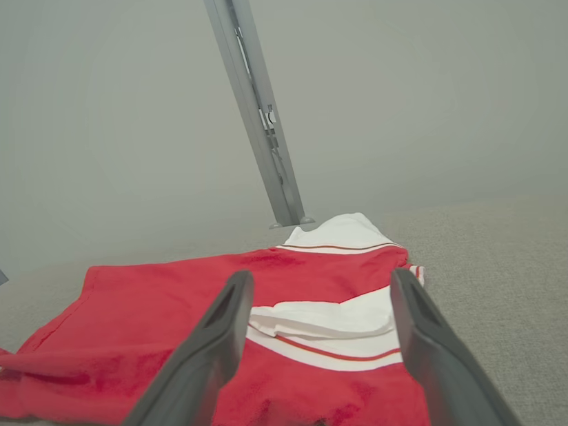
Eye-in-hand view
- the garment seen at (x=318, y=333) camera distance: 25.6 centimeters.
- sensor-to-point at (x=511, y=343) distance: 22.1 centimeters.
- the garment seen at (x=318, y=333) / the point at (x=141, y=325) distance: 19.6 centimeters.
